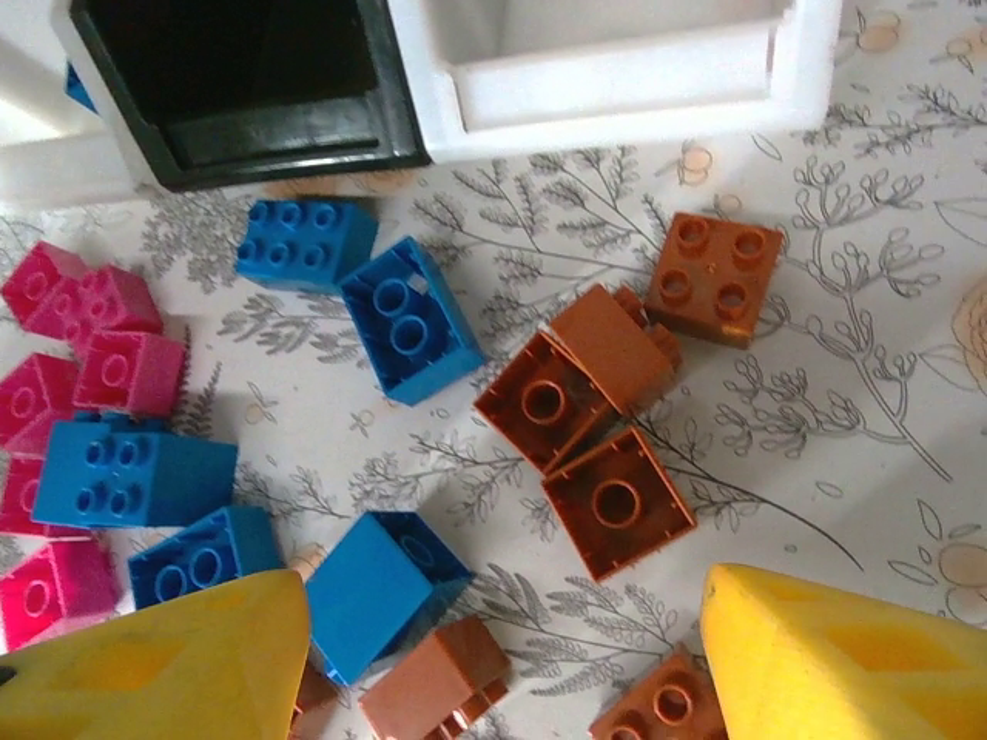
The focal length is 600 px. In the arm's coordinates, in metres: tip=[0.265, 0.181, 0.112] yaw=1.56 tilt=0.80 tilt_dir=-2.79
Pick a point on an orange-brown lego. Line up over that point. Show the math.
Orange-brown lego: pixel (714, 270)
Where the gripper would land: (600, 577)
Offset right in the picture ≈ 0.039 m
Offset up in the picture ≈ 0.083 m
Picture right, in the arm's axes = (cos(yaw), sin(yaw)) = (cos(1.56), sin(1.56)) = (0.011, 1.000)
Picture up, in the arm's axes = (-sin(yaw), cos(yaw)) = (-1.000, 0.011)
Move = offset right * picture right + offset up * picture up = 0.039 * (0.011, 1.000) + 0.083 * (-1.000, 0.011) = (-0.083, 0.040) m
Goal = tip + move = (0.265, 0.181) + (-0.083, 0.040) = (0.182, 0.221) m
Distance to move = sqrt((-0.083)^2 + 0.040^2) = 0.092 m
Lined up before the move (within 0.02 m)? 0.092 >= 0.02, so no
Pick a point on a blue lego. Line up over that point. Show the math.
Blue lego: pixel (389, 581)
Where the gripper would land: (600, 577)
Offset right in the picture ≈ -0.058 m
Offset up in the picture ≈ -0.001 m
Picture right, in the arm's axes = (cos(yaw), sin(yaw)) = (cos(1.56), sin(1.56)) = (0.011, 1.000)
Picture up, in the arm's axes = (-sin(yaw), cos(yaw)) = (-1.000, 0.011)
Move = offset right * picture right + offset up * picture up = -0.058 * (0.011, 1.000) + (-0.001) * (-1.000, 0.011) = (0.000, -0.058) m
Goal = tip + move = (0.265, 0.181) + (0.000, -0.058) = (0.265, 0.123) m
Distance to move = sqrt(0.000^2 + (-0.058)^2) = 0.058 m
Lined up before the move (within 0.02 m)? 0.058 >= 0.02, so no
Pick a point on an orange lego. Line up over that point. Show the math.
Orange lego: pixel (440, 689)
Where the gripper would land: (600, 577)
Offset right in the picture ≈ -0.043 m
Offset up in the picture ≈ -0.027 m
Picture right, in the arm's axes = (cos(yaw), sin(yaw)) = (cos(1.56), sin(1.56)) = (0.011, 1.000)
Picture up, in the arm's axes = (-sin(yaw), cos(yaw)) = (-1.000, 0.011)
Move = offset right * picture right + offset up * picture up = -0.043 * (0.011, 1.000) + (-0.027) * (-1.000, 0.011) = (0.027, -0.043) m
Goal = tip + move = (0.265, 0.181) + (0.027, -0.043) = (0.292, 0.138) m
Distance to move = sqrt(0.027^2 + (-0.043)^2) = 0.051 m
Lined up before the move (within 0.02 m)? 0.051 >= 0.02, so no
